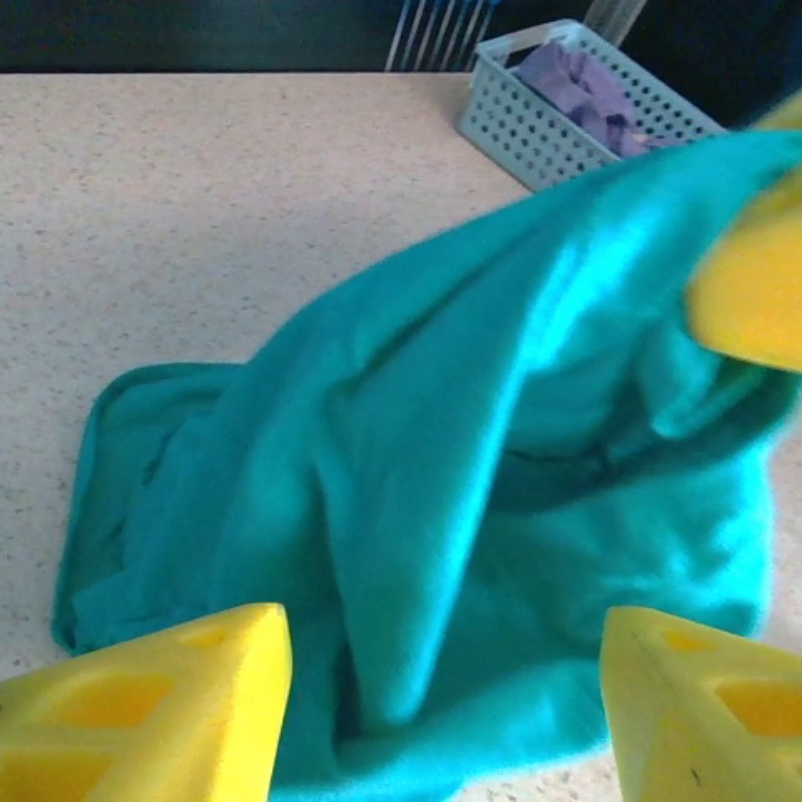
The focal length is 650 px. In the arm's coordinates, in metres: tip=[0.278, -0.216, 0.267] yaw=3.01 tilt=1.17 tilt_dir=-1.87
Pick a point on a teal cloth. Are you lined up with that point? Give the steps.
Teal cloth: pixel (487, 446)
Where the gripper would land if lowered straight down: (426, 654)
Offset right in the picture ≈ -0.002 m
Offset up in the picture ≈ 0.021 m
Picture right, in the arm's axes = (cos(yaw), sin(yaw)) = (cos(3.01), sin(3.01)) = (-0.991, 0.131)
Picture up, in the arm's axes = (-sin(yaw), cos(yaw)) = (-0.131, -0.991)
Move = offset right × picture right + offset up × picture up = -0.002 × (-0.991, 0.131) + 0.021 × (-0.131, -0.991) = (-0.001, -0.021) m
Target = tip + move = (0.278, -0.216) + (-0.001, -0.021) = (0.277, -0.237) m
Distance to move = √((-0.001)² + (-0.021)²) = 0.021 m
Lined up (within 0.02 m)? 0.021 ≥ 0.02, so no
